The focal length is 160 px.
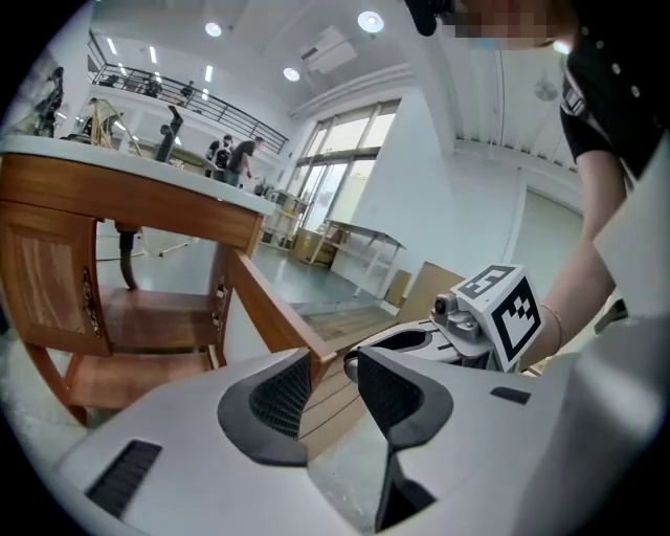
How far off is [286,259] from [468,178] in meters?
2.68

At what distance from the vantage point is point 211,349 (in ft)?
1.68

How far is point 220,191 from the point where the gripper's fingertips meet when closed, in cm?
27.8

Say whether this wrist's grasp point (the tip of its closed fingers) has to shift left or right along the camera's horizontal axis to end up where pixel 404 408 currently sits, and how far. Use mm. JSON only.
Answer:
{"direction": "right", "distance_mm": 24}

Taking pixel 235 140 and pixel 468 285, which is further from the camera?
pixel 235 140

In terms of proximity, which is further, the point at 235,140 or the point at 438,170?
the point at 235,140

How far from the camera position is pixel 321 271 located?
219.3 centimetres

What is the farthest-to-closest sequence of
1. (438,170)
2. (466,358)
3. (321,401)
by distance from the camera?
(438,170)
(321,401)
(466,358)

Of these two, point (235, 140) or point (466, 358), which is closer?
point (466, 358)

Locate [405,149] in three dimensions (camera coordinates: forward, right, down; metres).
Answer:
(2.093, 1.178, -1.987)

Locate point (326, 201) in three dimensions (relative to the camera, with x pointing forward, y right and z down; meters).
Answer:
(3.532, -0.183, -1.608)

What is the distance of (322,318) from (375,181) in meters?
2.39

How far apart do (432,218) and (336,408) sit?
2218mm

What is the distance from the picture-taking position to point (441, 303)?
0.15m

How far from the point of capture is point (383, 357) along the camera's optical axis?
77mm

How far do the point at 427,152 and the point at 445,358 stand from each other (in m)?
2.89

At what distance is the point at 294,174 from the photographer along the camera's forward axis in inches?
174.12

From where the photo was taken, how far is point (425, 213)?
188.8cm

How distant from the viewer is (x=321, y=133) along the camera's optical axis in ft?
13.04

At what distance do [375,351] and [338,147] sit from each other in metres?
4.69

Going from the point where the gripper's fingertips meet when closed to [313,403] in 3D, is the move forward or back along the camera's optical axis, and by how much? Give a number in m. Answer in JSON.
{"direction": "forward", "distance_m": 0.442}

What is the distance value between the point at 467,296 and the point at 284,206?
251.3 centimetres

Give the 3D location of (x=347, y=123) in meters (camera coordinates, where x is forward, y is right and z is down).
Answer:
(3.438, 0.365, -4.080)

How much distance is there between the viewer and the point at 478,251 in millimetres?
1468

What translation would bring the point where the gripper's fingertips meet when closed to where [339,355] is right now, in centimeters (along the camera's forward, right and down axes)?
(78.6, 2.8, 47.0)

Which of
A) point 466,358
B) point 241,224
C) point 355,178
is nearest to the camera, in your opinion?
point 466,358

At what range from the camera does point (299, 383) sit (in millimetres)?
81
